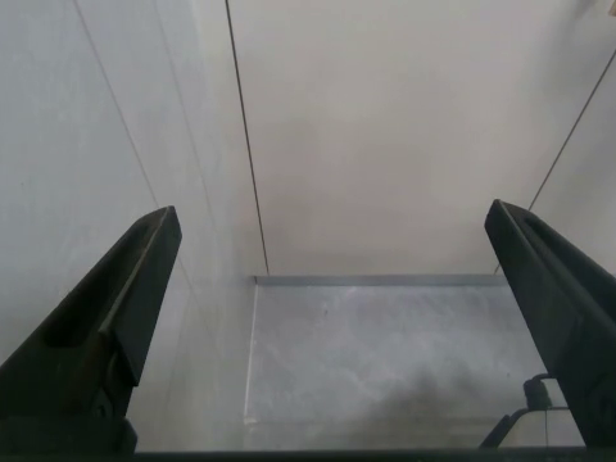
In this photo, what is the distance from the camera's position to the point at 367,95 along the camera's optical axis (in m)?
0.456

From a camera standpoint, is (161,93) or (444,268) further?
(444,268)

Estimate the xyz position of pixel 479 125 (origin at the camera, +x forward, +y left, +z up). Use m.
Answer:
(0.491, -0.201, 0.125)

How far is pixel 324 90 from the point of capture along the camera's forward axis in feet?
1.479

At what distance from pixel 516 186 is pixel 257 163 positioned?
1.166 ft

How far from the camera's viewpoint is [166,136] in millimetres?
302

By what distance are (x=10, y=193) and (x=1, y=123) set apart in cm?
2.5

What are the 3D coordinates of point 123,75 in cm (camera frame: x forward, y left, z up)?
(23.6, 10.5, 8.9)

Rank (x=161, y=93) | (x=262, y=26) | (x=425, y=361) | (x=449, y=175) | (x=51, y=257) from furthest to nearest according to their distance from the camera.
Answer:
(x=425, y=361)
(x=449, y=175)
(x=262, y=26)
(x=161, y=93)
(x=51, y=257)

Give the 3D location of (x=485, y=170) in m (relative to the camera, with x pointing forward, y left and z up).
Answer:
(0.547, -0.233, 0.080)

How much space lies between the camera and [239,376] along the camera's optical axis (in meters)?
0.637

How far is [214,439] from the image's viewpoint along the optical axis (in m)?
0.480

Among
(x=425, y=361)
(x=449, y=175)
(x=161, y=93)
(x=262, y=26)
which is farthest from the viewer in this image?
(x=425, y=361)

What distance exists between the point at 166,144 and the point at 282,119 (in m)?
0.202

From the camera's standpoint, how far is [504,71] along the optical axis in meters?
0.438

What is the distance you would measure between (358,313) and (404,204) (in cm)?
28.2

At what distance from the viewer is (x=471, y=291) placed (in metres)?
0.822

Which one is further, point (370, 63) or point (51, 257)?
point (370, 63)

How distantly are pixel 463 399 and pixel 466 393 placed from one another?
0.040 ft

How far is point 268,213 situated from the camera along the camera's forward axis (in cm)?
59.7

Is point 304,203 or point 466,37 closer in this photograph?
point 466,37

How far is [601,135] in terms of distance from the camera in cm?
51.1

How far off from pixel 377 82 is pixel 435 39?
0.069 meters
